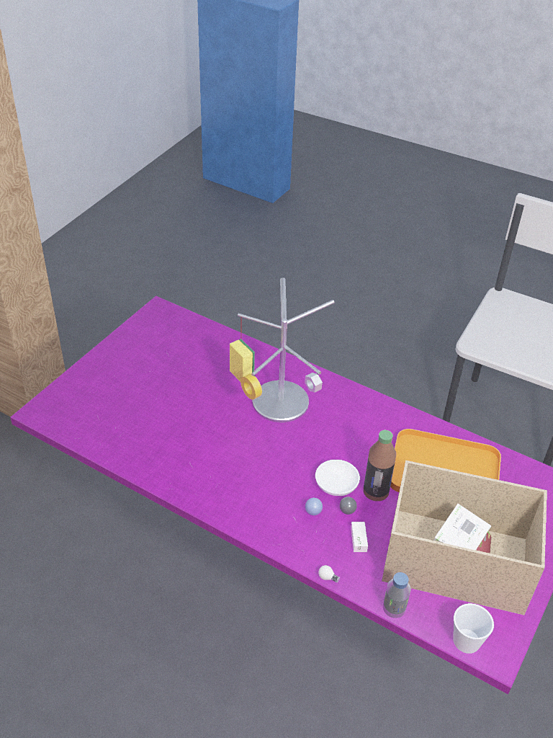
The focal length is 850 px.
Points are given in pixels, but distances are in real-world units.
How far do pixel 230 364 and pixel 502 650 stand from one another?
907 mm

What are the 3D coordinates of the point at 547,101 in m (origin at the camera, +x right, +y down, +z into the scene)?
(1.394, -1.372, 4.360)

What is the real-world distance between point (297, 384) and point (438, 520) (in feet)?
1.74

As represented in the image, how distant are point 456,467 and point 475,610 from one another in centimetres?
43.1

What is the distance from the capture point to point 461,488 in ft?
6.05

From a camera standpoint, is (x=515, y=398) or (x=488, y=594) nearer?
(x=488, y=594)

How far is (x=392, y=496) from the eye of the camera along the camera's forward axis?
6.494ft

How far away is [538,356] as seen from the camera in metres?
2.85

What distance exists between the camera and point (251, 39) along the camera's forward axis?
151.37 inches

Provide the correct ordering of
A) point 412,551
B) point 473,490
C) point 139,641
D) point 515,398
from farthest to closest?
point 515,398 → point 139,641 → point 473,490 → point 412,551

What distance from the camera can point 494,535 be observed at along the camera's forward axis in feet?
6.24

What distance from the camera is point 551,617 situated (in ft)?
8.67

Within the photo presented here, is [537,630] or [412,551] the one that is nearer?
[412,551]

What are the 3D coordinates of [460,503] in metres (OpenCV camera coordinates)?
(0.407, 0.297, 1.875)

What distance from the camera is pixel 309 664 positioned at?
250.2 centimetres

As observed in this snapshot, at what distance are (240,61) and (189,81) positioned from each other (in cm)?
80.1

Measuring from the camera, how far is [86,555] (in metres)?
2.76
